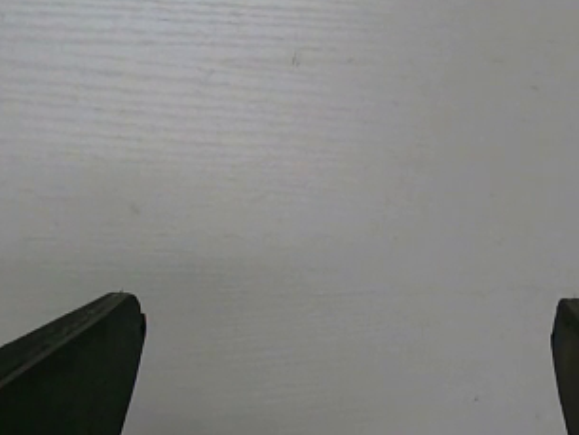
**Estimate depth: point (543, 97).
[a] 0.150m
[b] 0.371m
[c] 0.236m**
[b]

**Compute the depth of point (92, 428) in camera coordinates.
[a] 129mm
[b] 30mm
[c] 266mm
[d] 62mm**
[a]

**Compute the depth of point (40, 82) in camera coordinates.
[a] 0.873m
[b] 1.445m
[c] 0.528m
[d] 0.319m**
[d]

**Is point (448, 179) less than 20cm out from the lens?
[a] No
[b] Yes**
[a]

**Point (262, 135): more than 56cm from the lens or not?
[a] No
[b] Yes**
[a]

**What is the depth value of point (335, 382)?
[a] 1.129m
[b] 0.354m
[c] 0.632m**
[b]

